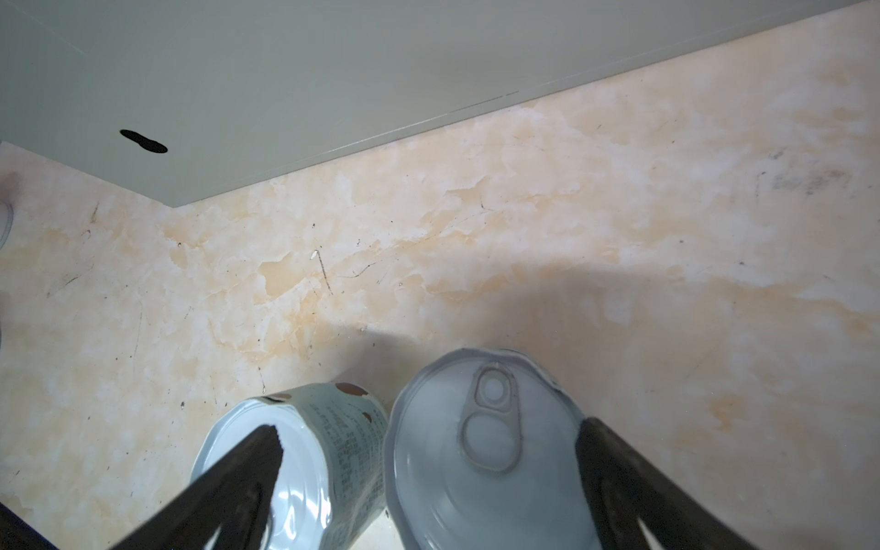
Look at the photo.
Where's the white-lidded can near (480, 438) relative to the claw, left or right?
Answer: Right, as far as I can tell.
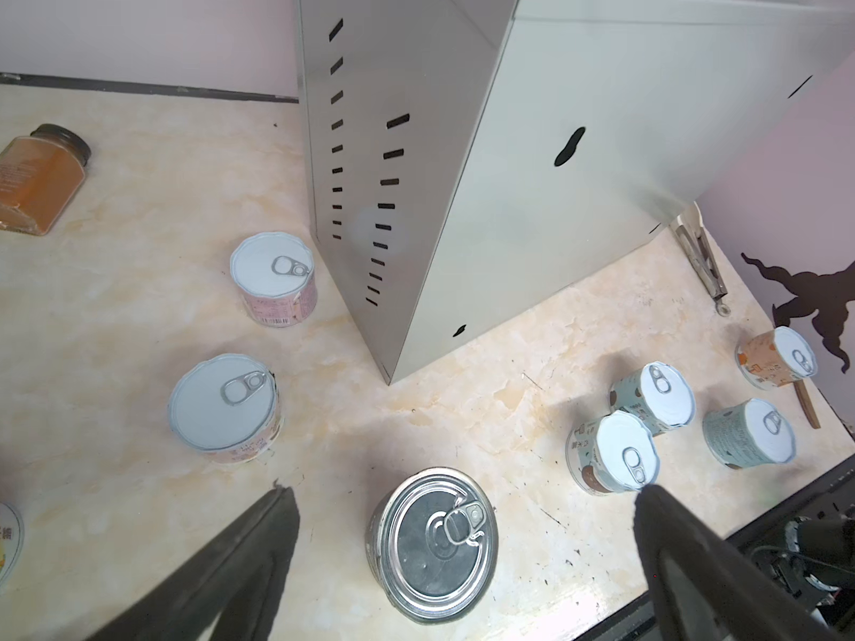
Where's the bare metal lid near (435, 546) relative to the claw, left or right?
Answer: Left, as far as I can tell.
